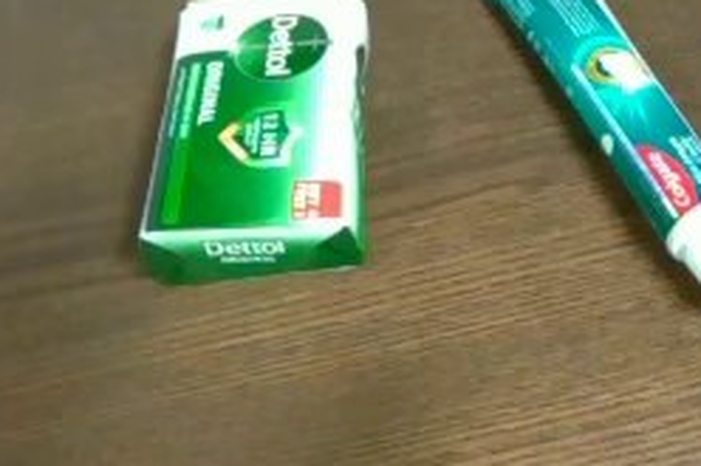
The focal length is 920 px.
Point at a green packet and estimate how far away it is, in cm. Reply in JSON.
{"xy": [258, 213], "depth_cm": 23.6}
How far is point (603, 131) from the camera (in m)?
0.254
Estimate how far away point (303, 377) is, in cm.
23.8
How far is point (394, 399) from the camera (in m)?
0.231
